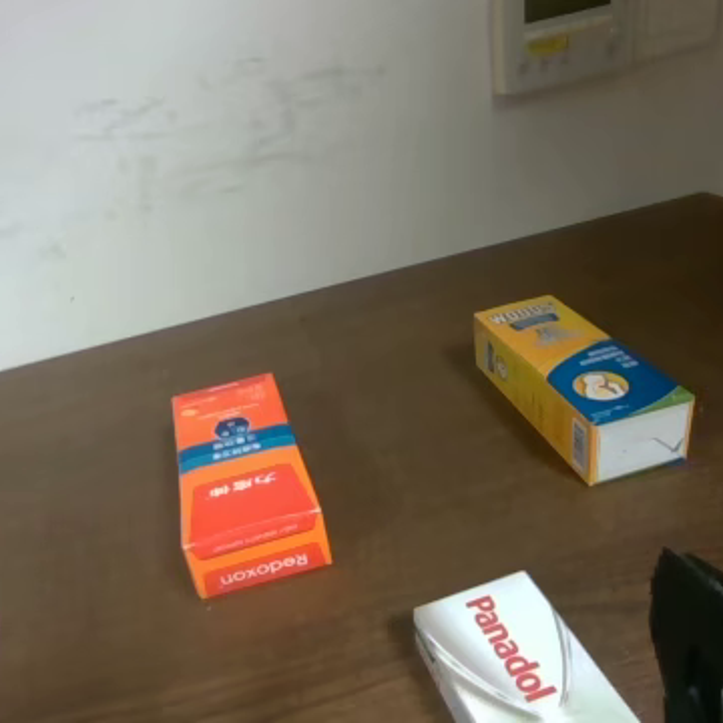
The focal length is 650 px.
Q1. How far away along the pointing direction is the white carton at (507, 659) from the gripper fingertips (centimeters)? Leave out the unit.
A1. 10.3

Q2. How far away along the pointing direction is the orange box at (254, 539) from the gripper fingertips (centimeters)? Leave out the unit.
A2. 17.8

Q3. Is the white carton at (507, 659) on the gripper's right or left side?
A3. right

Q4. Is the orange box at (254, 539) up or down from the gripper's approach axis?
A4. down

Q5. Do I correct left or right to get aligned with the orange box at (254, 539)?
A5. left

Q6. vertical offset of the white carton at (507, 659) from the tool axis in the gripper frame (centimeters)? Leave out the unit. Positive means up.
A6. -13.2

